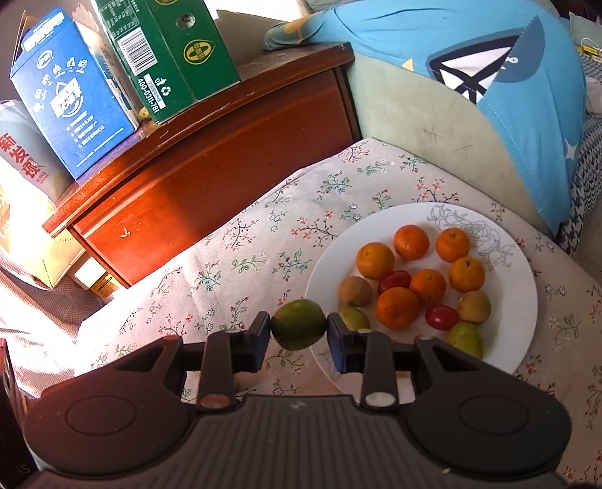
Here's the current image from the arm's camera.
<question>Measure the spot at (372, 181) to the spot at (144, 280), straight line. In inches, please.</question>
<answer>13.9</answer>
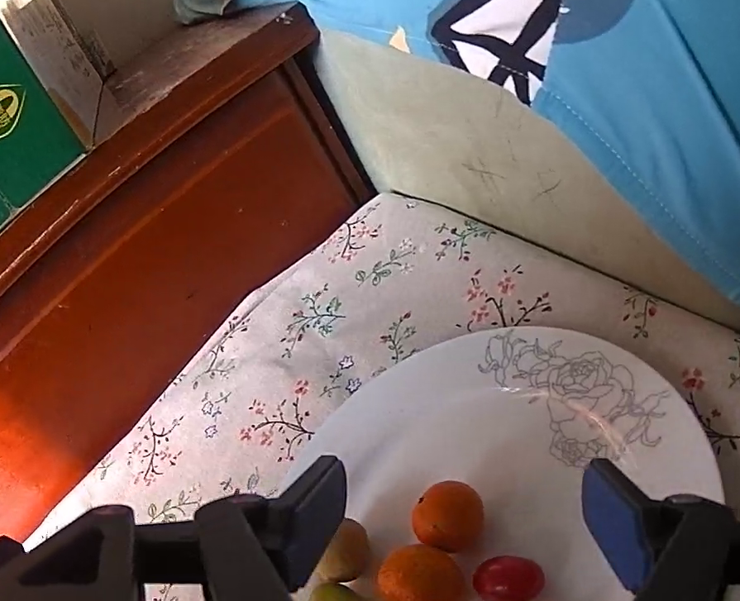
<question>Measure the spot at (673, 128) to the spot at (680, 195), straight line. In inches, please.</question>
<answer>1.2</answer>
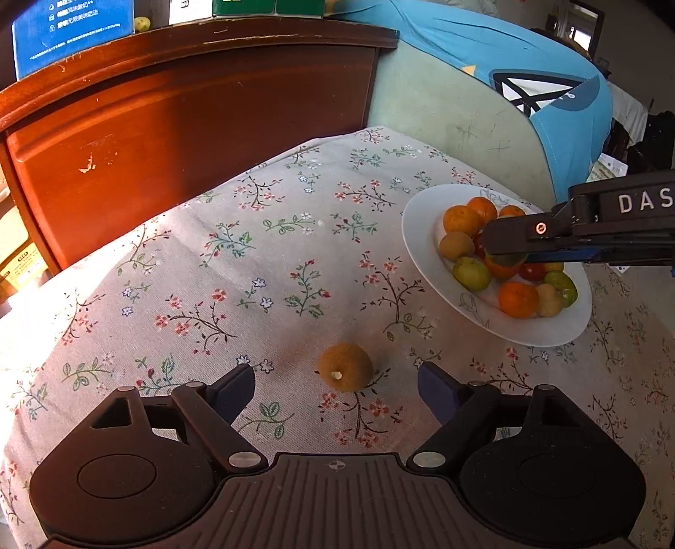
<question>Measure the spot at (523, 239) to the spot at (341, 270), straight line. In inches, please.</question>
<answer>5.4</answer>
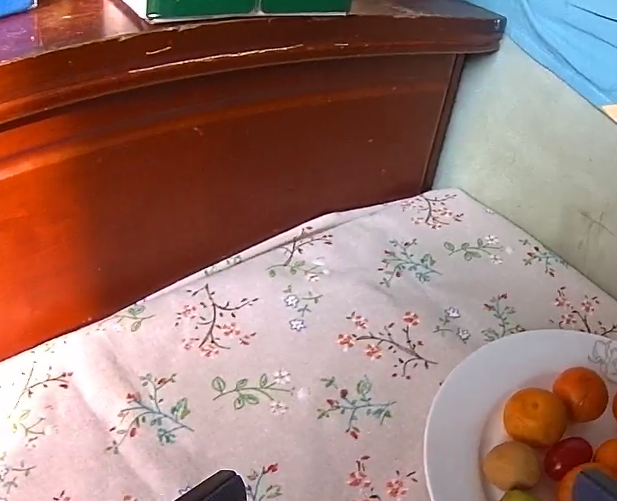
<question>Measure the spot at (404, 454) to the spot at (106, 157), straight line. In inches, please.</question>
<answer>8.8</answer>
